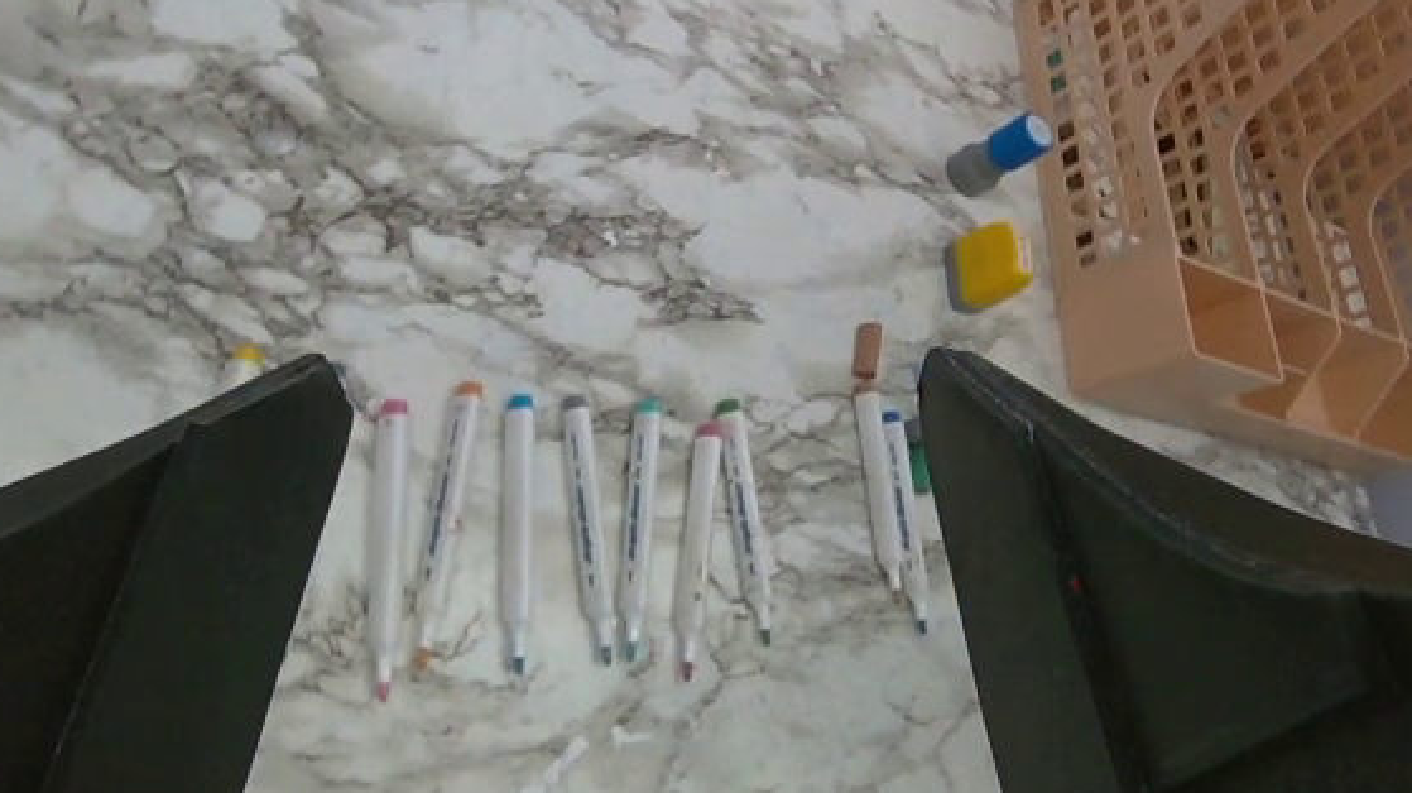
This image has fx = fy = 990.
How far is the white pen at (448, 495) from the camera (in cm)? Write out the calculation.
True span ≈ 11.1 cm
Endpoints: (419, 668), (468, 381)
Apparent span = √((468 - 419)² + (668 - 381)²) = 291 px
Distance from the camera = focal length · true span / apparent span = 990 · 11.1 / 291 = 37.8 cm
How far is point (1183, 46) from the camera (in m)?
0.611
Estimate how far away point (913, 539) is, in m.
0.499
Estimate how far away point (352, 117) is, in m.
0.446
